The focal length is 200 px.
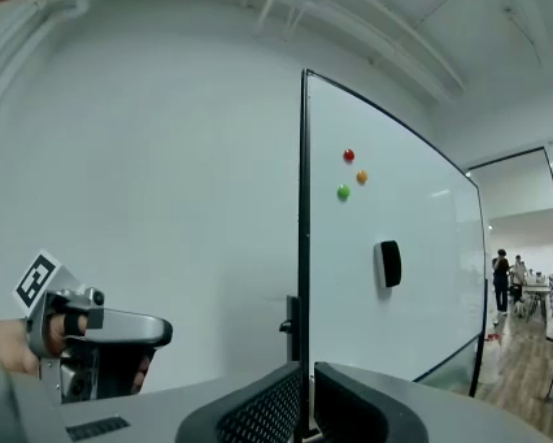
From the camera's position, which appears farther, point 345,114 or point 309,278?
point 345,114

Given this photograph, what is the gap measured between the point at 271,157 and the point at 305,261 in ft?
2.887

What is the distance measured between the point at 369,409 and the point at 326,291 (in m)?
0.322

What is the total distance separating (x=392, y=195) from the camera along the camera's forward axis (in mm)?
478

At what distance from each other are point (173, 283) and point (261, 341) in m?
0.486

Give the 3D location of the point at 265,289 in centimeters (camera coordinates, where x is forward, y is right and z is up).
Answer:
(92.2, -6.0, -32.4)

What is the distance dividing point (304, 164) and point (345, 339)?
0.379 m

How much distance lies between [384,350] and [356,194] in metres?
0.397

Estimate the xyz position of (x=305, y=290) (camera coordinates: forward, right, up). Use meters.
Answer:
(0.338, 0.051, -0.124)

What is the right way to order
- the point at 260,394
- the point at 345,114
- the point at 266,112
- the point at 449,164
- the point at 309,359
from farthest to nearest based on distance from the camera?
the point at 266,112, the point at 449,164, the point at 345,114, the point at 309,359, the point at 260,394

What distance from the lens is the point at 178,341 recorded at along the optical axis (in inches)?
29.05

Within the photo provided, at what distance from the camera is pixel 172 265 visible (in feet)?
2.692

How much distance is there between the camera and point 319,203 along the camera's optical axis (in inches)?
15.35

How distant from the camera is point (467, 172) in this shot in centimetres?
156.6

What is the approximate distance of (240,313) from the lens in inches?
33.62

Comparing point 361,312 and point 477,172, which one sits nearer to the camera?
point 361,312

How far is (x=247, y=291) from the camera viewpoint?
89.3cm

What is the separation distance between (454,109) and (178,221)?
9.614ft

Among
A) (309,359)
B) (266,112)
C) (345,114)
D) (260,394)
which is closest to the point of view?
(260,394)

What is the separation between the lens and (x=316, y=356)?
31.5 cm

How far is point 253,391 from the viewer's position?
0.207 ft

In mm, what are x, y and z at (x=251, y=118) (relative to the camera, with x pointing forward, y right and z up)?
(1130, -157, 593)

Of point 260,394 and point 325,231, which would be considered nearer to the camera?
point 260,394
